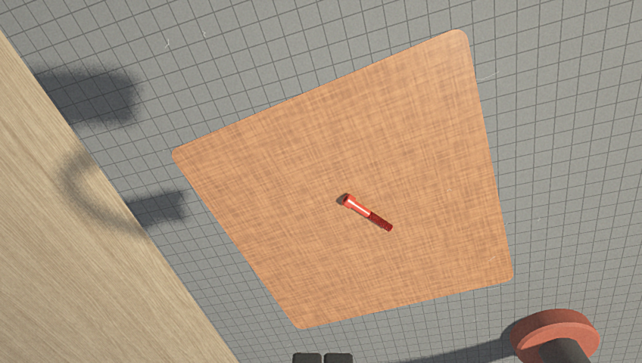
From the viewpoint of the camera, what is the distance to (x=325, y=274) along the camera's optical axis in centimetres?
36.1

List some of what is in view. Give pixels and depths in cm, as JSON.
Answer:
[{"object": "bolt", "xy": [366, 212], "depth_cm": 30.3}]

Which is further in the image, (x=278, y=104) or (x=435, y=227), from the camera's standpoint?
(x=435, y=227)

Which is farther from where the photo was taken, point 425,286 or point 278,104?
point 425,286

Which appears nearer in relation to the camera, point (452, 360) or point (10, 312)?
point (452, 360)

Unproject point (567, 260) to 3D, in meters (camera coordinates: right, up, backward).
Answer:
(0.255, -0.082, -0.335)

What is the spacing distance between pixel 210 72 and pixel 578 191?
337 mm

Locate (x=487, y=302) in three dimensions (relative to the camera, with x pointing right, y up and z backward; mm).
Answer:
(192, -139, -373)

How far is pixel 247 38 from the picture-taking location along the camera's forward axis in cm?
24.0

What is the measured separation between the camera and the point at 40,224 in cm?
145.6

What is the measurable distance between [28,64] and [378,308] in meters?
0.410

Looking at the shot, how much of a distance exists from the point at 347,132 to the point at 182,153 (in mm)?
149

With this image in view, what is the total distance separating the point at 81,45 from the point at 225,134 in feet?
0.407

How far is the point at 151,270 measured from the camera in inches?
62.00

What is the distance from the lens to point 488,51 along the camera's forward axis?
237 mm

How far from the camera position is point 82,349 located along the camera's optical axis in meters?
1.957

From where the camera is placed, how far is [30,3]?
0.235 meters

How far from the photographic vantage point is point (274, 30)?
23.7 centimetres
